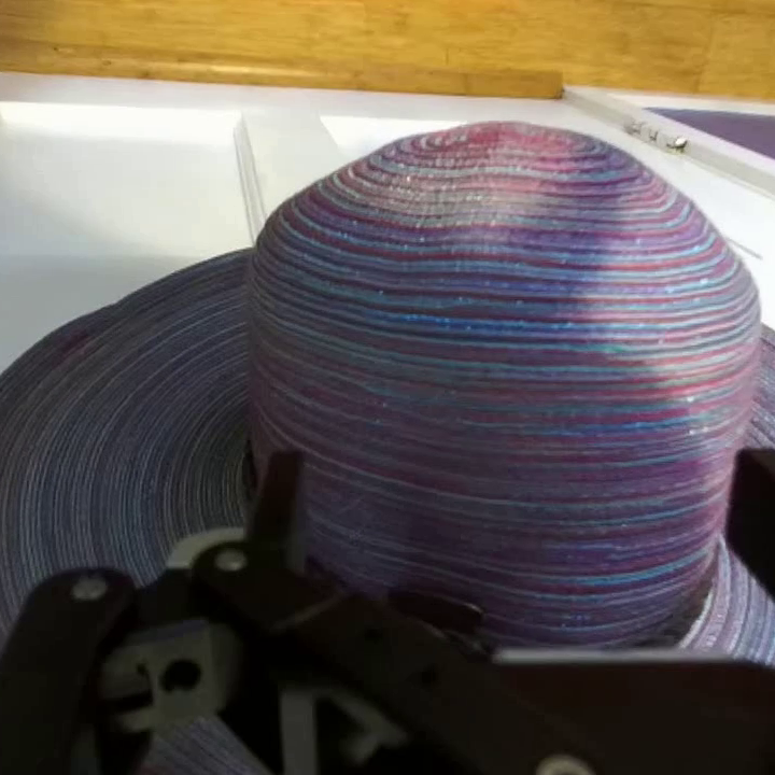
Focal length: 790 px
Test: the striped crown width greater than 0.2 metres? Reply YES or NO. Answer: NO.
